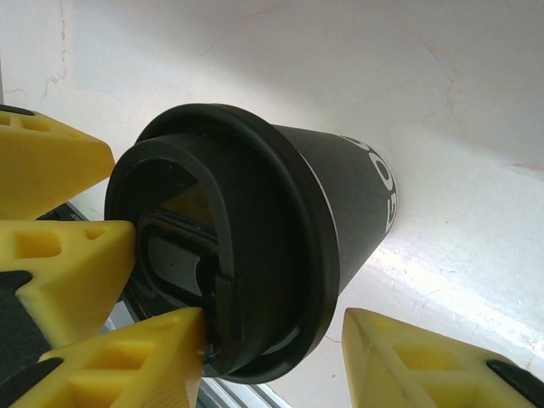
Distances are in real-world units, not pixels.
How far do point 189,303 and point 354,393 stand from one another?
0.160ft

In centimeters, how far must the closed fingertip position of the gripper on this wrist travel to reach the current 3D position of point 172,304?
3.1

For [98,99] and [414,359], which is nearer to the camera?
[414,359]

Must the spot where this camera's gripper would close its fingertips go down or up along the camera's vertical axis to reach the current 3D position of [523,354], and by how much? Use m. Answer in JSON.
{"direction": "down", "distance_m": 0.035}

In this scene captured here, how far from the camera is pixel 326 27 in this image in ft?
0.58

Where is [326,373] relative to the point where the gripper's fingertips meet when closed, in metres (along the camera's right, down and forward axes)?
(0.037, 0.080, 0.129)

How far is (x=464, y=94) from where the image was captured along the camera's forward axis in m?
0.15

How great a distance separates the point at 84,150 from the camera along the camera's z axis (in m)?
0.14

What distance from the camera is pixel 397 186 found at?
171mm

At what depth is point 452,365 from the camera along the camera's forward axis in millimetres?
65

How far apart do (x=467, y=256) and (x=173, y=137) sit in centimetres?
14.4

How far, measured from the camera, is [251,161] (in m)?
0.08

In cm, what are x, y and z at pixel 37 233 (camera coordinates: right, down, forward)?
(-6.1, 0.8, 8.7)

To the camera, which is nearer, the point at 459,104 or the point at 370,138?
the point at 459,104

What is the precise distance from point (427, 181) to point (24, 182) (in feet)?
0.58

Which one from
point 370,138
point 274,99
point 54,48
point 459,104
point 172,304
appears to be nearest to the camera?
point 172,304

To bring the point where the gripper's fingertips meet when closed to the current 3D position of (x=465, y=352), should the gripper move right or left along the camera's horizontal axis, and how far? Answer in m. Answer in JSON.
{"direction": "right", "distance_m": 0.038}

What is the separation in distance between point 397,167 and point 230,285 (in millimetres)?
127

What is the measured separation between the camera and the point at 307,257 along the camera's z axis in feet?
0.26

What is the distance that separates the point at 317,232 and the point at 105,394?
5.3cm

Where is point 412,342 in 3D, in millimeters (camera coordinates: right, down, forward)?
(31, 30, 71)

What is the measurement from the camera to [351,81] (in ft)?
0.58

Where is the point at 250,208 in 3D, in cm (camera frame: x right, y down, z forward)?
(-0.5, 0.1, 7.6)

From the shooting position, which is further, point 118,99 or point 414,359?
point 118,99

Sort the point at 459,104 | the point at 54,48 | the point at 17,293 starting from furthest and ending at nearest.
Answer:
1. the point at 54,48
2. the point at 459,104
3. the point at 17,293

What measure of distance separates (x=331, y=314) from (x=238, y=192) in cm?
4.0

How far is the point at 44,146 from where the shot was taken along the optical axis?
0.13 m
